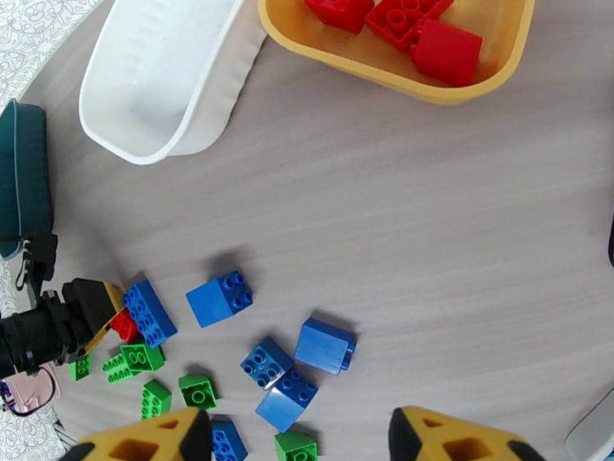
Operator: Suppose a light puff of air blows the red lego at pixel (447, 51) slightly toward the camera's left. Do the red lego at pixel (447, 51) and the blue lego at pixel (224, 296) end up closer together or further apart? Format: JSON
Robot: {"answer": "closer together"}
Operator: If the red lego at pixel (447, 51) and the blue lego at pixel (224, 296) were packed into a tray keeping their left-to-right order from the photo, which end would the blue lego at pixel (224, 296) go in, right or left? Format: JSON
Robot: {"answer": "left"}
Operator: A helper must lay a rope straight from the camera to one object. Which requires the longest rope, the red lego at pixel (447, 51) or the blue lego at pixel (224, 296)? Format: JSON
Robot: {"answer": "the blue lego"}
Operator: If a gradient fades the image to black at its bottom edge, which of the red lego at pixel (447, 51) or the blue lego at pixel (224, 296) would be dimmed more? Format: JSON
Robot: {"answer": "the blue lego"}
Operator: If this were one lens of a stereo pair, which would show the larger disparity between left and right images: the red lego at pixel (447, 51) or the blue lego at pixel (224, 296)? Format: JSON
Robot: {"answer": "the red lego"}
